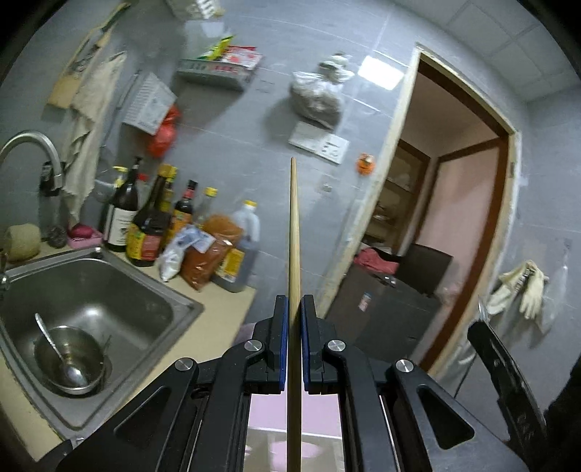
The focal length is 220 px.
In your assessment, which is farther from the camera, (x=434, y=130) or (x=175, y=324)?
(x=434, y=130)

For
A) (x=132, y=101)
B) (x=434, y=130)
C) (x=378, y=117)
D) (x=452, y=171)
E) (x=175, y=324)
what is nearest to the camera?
(x=175, y=324)

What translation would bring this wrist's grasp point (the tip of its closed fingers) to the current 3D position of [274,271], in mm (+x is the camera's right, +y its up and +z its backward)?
(-54, -46, -565)

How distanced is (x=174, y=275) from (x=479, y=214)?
1607 millimetres

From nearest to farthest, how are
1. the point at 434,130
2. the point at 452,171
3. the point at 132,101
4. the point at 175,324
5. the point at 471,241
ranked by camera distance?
the point at 175,324, the point at 132,101, the point at 471,241, the point at 452,171, the point at 434,130

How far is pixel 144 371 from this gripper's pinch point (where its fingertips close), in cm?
25.7

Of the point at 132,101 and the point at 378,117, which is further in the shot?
the point at 378,117

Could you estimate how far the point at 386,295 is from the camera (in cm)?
108.2

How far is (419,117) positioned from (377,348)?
200.7 centimetres

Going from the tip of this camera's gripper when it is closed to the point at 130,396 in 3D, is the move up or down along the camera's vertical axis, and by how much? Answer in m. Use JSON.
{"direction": "down", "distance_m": 0.149}

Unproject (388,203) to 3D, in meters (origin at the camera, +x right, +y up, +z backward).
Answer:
(0.931, 0.405, -1.978)

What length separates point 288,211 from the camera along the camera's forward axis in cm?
67.0

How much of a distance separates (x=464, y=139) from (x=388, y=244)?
124.2 cm

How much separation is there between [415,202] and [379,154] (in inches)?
58.52

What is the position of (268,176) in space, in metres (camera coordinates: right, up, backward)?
(-0.070, 0.209, -0.653)

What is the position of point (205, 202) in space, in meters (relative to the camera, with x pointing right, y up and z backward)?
(-0.264, 0.131, -0.638)

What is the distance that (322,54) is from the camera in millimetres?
586

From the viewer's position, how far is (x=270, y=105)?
24.39 inches

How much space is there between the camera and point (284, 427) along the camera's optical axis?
23.5 cm

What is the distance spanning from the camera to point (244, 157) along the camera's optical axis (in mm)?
644

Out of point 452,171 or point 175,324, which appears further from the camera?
point 452,171

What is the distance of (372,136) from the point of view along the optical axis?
638 millimetres

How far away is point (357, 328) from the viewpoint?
1.15m

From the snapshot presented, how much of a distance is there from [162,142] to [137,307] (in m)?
0.49

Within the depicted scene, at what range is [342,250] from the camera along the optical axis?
695 mm

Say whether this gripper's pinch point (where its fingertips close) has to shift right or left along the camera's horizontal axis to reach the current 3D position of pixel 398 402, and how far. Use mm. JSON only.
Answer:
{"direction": "right", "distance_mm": 34}

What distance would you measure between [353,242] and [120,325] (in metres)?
0.72
